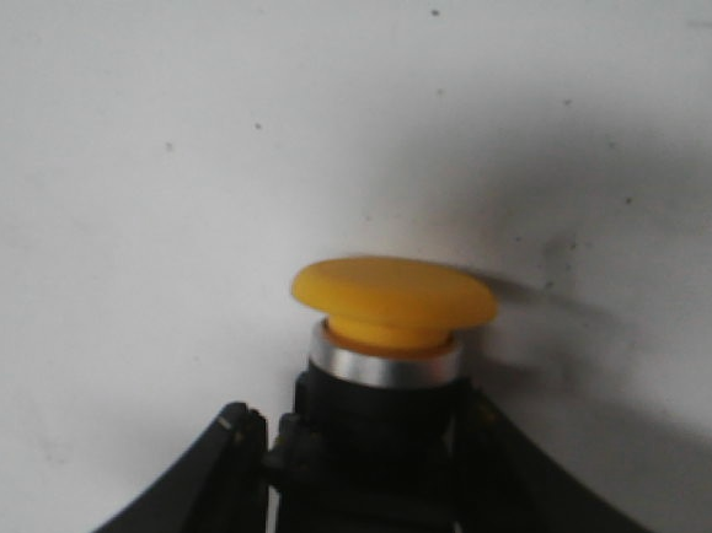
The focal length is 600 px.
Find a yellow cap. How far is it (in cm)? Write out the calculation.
Location: (386, 303)
Edge pixels: (293, 294), (495, 315)
Apparent span = √((495 − 293)² + (315 − 294)²) = 203 px
Actual span ≈ 3.6 cm
Distance from the camera = focal length × actual span ÷ apparent span = 600 × 3.6 ÷ 203 = 10.6 cm
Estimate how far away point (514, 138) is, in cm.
11.7
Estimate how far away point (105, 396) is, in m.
0.143
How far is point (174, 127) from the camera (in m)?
0.130
